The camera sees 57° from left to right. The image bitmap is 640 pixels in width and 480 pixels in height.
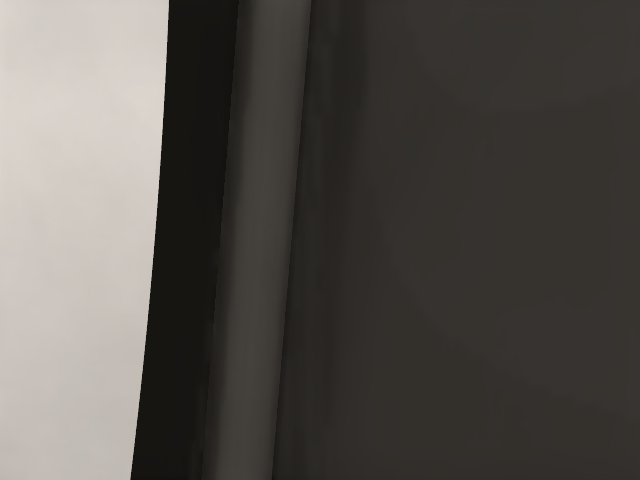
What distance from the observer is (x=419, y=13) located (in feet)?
1.075

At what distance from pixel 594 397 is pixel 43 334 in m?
0.682

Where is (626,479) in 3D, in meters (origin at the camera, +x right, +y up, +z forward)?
(0.072, -0.056, 0.139)

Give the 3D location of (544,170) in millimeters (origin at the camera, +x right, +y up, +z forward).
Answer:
(70, 22, 186)

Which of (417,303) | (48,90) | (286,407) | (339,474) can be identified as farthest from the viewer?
(286,407)

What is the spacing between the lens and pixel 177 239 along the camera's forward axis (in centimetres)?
2.9

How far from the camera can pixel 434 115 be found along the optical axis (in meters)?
0.290

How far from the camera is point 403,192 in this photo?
1.086 feet

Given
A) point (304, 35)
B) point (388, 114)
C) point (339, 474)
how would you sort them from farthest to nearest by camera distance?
point (304, 35) > point (339, 474) > point (388, 114)

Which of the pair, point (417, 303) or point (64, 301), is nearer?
point (417, 303)

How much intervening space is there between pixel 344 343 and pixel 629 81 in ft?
1.079

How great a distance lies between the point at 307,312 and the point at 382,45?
0.324 meters

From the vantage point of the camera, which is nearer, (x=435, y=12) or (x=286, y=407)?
(x=435, y=12)

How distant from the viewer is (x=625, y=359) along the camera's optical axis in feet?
0.468

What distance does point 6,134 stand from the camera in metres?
0.684

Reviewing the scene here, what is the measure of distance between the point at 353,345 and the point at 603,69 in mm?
292

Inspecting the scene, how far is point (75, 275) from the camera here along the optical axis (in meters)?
0.704

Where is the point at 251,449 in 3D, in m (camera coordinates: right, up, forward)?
(-0.098, -0.301, 0.851)

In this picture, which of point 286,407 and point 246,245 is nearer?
point 286,407

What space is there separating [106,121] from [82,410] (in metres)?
0.347

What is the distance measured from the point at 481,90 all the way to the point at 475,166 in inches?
1.20

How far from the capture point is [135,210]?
711mm

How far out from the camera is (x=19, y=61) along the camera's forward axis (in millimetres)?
682
